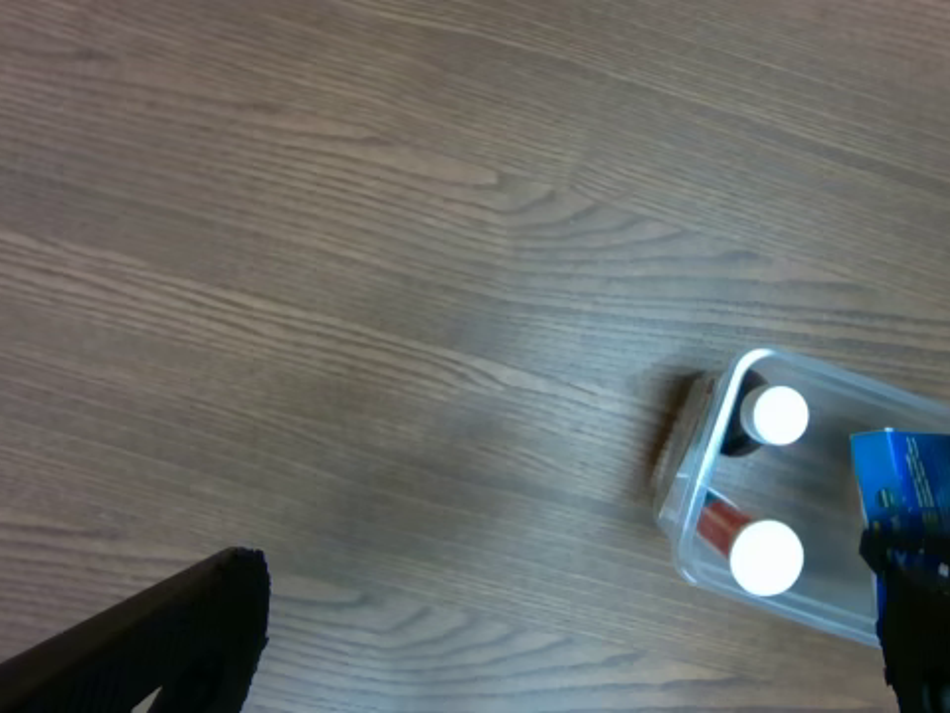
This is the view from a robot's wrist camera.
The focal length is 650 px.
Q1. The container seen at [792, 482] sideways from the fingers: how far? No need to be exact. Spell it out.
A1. Fifteen centimetres right.

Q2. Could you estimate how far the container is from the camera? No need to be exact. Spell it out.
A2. Forty-four centimetres.

